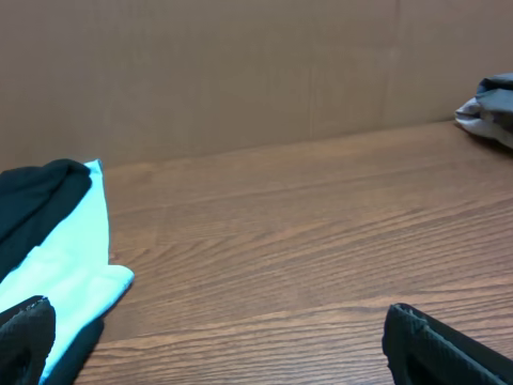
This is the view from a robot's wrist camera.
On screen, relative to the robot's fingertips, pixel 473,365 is lower.
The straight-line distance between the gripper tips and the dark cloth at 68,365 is 9.2 inches.
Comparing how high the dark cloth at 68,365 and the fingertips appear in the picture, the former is lower.
